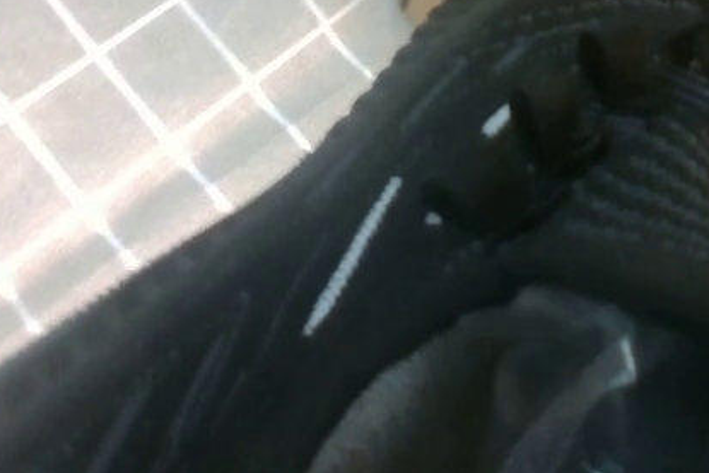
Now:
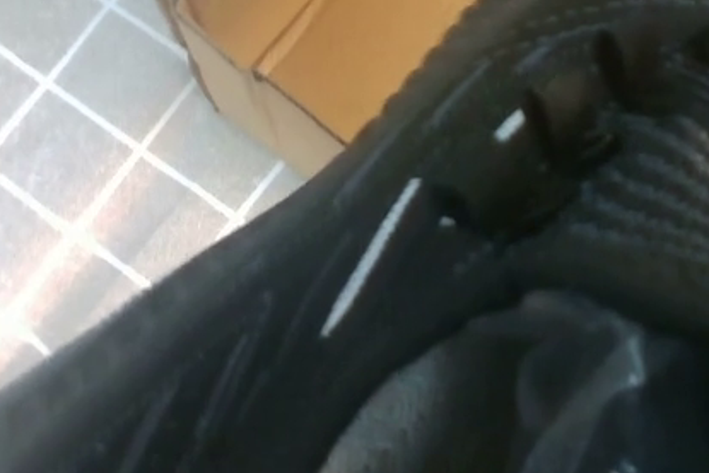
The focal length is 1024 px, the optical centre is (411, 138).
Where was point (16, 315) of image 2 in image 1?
[181, 140]
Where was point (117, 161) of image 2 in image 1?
[304, 29]
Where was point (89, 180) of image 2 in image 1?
[274, 40]
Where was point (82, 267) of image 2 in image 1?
[248, 116]
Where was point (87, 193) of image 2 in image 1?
[270, 51]
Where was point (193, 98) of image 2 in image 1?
out of view
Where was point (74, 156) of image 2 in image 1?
[265, 15]
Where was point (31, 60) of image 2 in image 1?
out of view
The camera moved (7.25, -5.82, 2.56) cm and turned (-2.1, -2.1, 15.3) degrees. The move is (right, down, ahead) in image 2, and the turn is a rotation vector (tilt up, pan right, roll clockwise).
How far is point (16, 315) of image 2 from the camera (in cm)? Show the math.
Match in image 1: (181, 140)
Lens distortion: small
With the camera's turn undone = (181, 140) rotated by (2.1, 2.1, -15.3) degrees = (223, 158)
Disparity in x = 223 − 16 = 207 px
Pixels from centre = 223 − 411 = -188 px
Depth = (focal length × move right − pixels from centre × move ahead) ÷ disparity = (1024 × 7.25 − (-188) × 2.56) ÷ 207 = (7424 − (-481.28)) ÷ 207 = 7905.28 ÷ 207 = 38.2 cm
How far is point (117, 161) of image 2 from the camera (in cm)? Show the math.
Match in image 1: (304, 29)
Lens distortion: small
With the camera's turn undone = (304, 29) rotated by (2.1, 2.1, -15.3) degrees = (311, 19)
Disparity in x = 311 − 117 = 194 px
Pixels from centre = 311 − 411 = -100 px
Depth = (focal length × move right − pixels from centre × move ahead) ÷ disparity = (1024 × 7.25 − (-100) × 2.56) ÷ 194 = (7424 − (-256)) ÷ 194 = 7680 ÷ 194 = 39.6 cm
